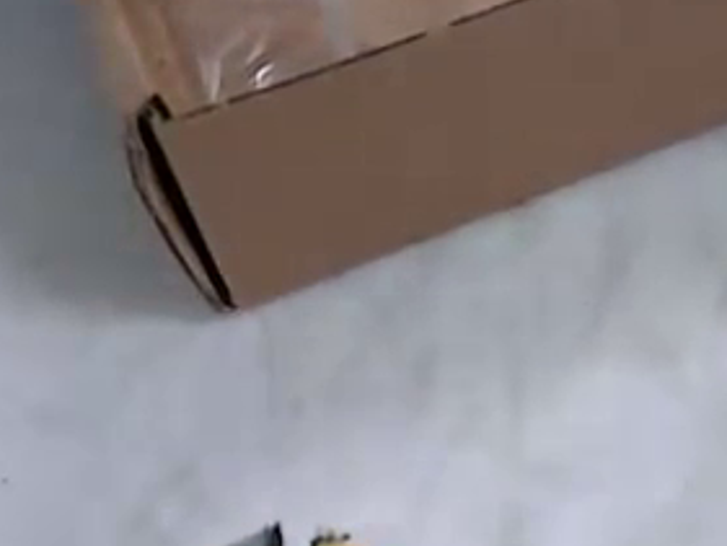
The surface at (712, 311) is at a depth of 0.183 m.
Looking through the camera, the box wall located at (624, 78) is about 0.182 m away.
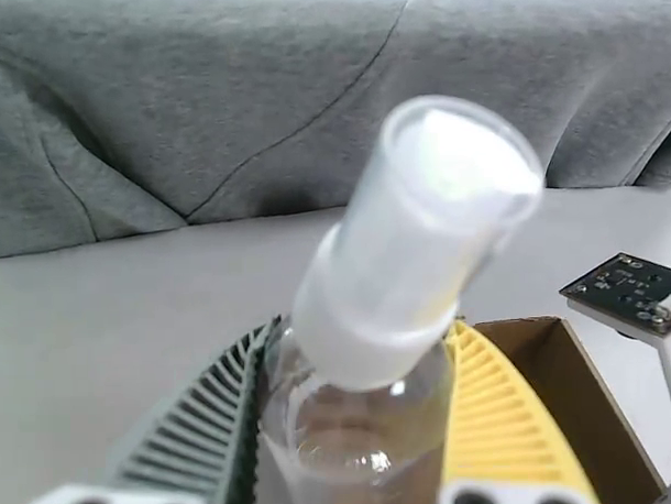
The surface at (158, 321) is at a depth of 0.349 m.
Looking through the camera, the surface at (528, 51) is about 0.276 m away.
